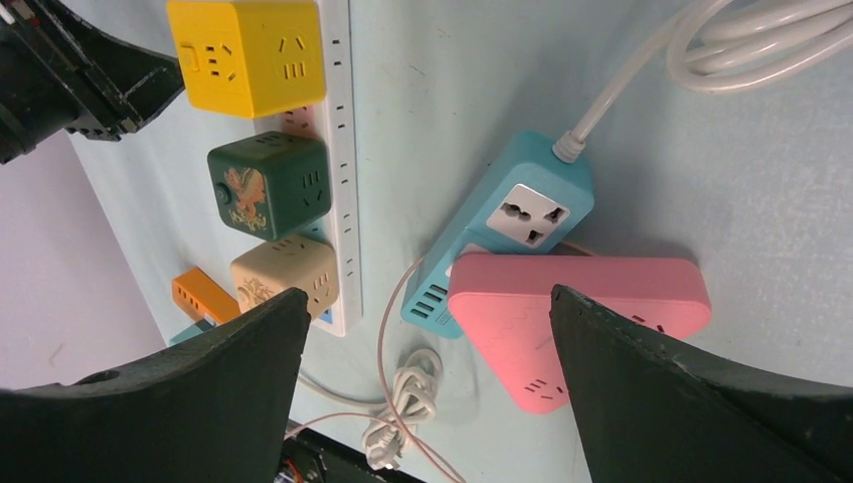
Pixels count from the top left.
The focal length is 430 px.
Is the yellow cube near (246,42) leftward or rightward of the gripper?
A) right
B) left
B) left
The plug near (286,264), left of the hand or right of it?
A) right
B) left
B) left
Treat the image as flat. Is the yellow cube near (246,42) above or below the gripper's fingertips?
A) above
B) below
A) above
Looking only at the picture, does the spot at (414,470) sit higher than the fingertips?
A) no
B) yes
A) no
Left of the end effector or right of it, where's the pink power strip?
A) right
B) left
A) right
